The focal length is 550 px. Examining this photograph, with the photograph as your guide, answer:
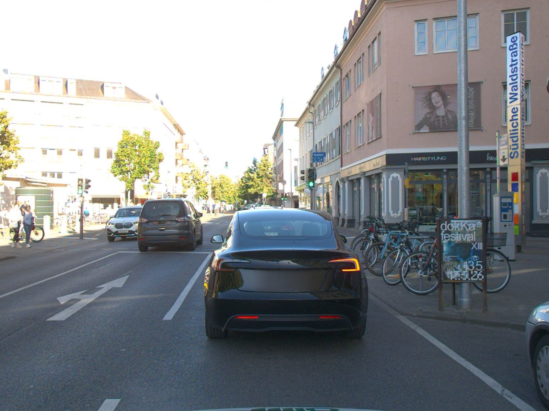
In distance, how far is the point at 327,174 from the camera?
4571 centimetres

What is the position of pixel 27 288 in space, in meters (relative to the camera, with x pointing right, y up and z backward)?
(-4.75, -1.52, -10.59)

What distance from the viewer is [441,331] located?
6740 mm

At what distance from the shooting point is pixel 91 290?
10.0 m

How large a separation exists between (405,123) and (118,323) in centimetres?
2177

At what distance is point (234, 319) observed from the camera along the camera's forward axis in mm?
5567

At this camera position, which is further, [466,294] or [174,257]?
[174,257]

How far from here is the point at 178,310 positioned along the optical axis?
26.2ft

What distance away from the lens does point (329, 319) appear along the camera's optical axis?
5.55 meters

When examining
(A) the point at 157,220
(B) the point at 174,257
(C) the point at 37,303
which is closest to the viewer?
(C) the point at 37,303

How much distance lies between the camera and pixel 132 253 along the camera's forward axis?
17880mm

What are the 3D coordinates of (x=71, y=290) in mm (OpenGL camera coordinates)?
(-3698, -1481, -10039)

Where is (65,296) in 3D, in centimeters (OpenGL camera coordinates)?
(-351, -147, -928)

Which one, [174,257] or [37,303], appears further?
[174,257]

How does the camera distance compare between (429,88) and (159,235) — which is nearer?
(159,235)

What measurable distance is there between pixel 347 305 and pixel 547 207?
875 inches

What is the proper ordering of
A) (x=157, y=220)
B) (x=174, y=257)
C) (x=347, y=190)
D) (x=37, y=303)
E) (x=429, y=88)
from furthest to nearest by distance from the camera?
(x=347, y=190) → (x=429, y=88) → (x=157, y=220) → (x=174, y=257) → (x=37, y=303)

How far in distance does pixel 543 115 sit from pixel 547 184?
293 cm

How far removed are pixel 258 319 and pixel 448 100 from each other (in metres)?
23.0

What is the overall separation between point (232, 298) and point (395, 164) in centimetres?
2226

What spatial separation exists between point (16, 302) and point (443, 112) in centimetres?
2174

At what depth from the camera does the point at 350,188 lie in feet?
121

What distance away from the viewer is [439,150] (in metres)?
26.1
